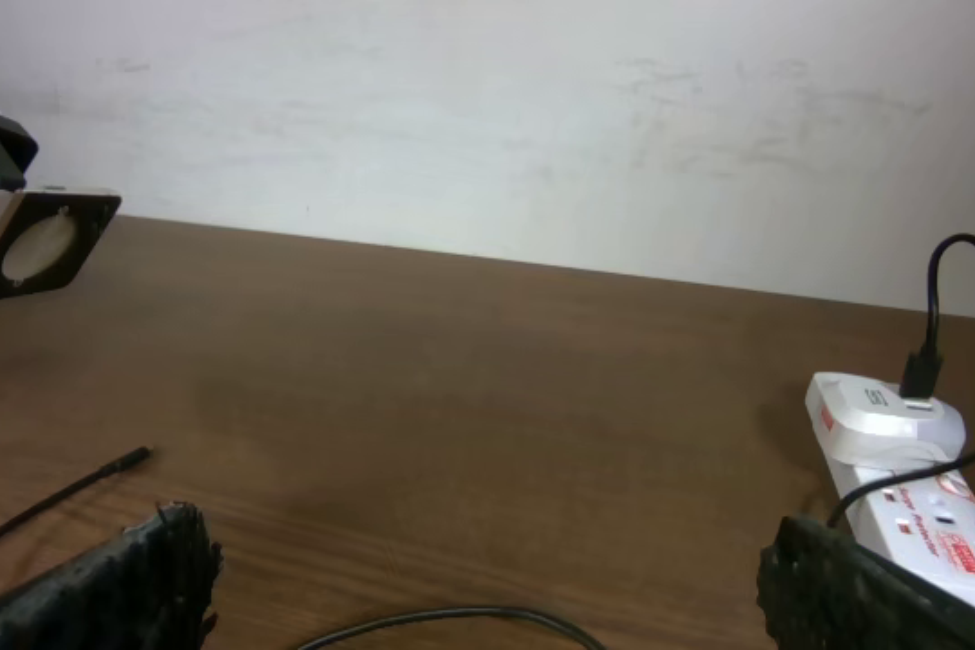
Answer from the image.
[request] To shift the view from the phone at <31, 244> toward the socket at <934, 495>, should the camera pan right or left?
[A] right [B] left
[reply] [A]
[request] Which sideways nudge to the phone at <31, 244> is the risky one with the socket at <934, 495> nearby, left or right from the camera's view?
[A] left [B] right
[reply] [B]
